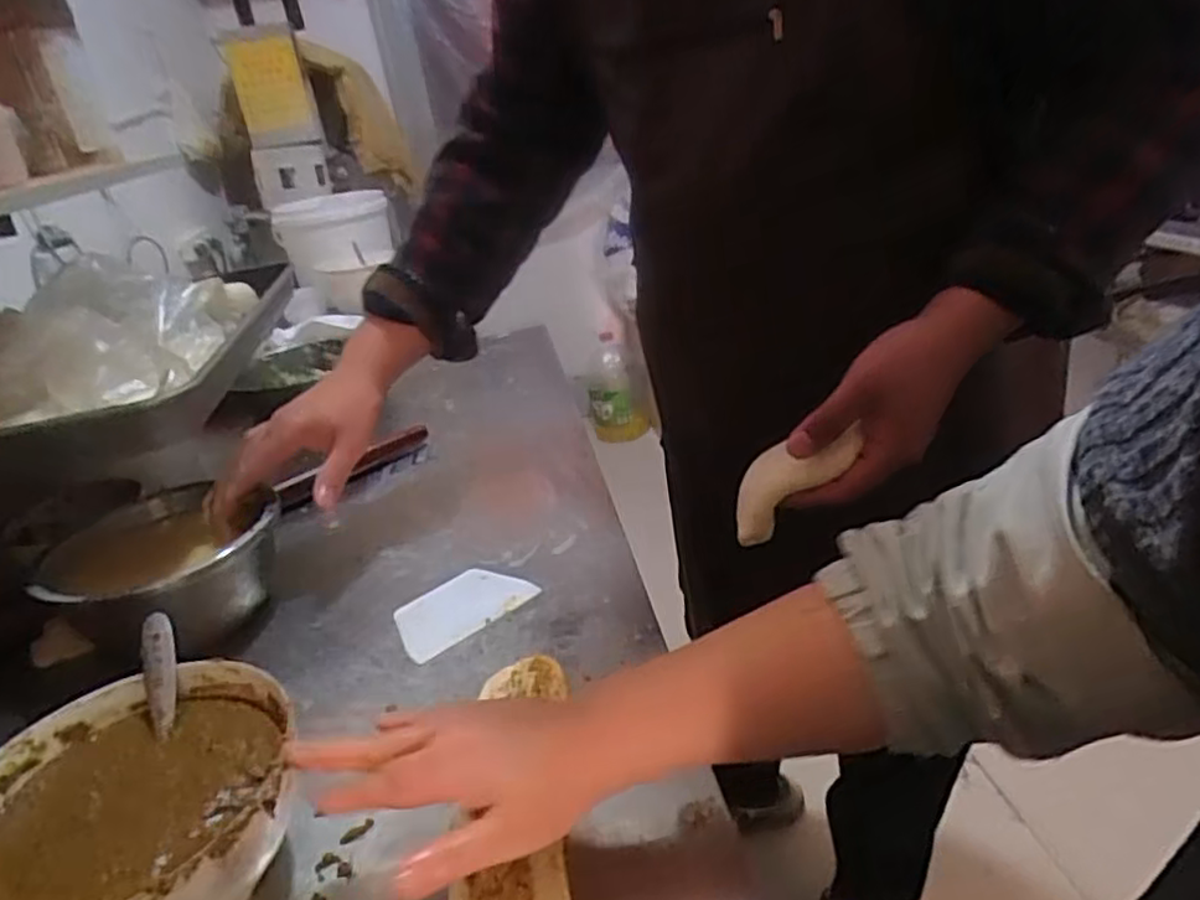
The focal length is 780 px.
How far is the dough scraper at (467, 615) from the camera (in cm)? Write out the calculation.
Edge pixels: (407, 655), (530, 581)
Actual size ≈ 11.9 cm
Size in the image = √((530 - 407)² + (655 - 581)²) = 144 px
Distance = focal length · actual size / size in the image = 780 · 11.9 / 144 = 64.5 cm
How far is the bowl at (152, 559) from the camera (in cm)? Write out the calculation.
Edge pixels: (44, 605), (272, 491)
Actual size ≈ 21.8 cm
Size in the image = √((272 - 44)² + (605 - 491)²) = 255 px
Distance = focal length · actual size / size in the image = 780 · 21.8 / 255 = 66.7 cm
